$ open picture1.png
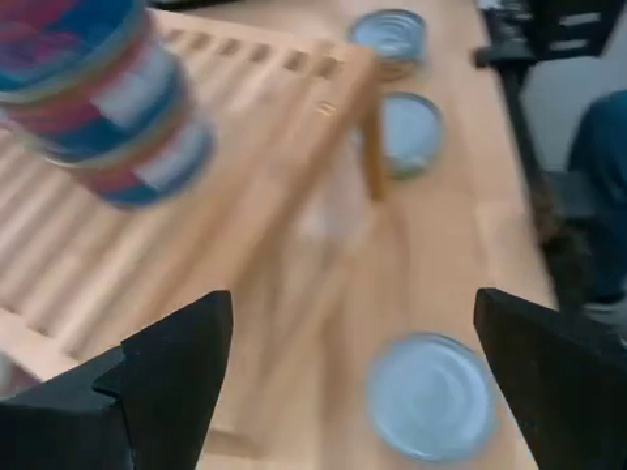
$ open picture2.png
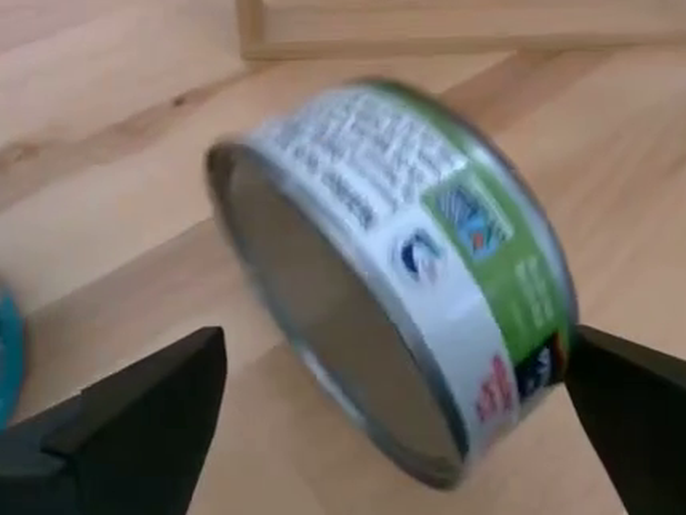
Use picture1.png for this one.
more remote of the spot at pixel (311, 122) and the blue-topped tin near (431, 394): blue-topped tin near (431, 394)
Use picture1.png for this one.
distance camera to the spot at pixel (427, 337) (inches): 12.0
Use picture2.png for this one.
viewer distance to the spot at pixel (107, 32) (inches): 7.6
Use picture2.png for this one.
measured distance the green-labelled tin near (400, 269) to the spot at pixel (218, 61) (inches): 5.7
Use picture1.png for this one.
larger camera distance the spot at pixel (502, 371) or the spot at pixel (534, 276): spot at pixel (534, 276)
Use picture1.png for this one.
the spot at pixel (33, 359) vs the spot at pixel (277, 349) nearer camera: spot at pixel (33, 359)
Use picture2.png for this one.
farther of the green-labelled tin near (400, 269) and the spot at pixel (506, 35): spot at pixel (506, 35)
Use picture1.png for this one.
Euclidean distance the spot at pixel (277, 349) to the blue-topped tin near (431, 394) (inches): 5.1
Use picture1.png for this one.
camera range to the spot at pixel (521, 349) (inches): 3.3
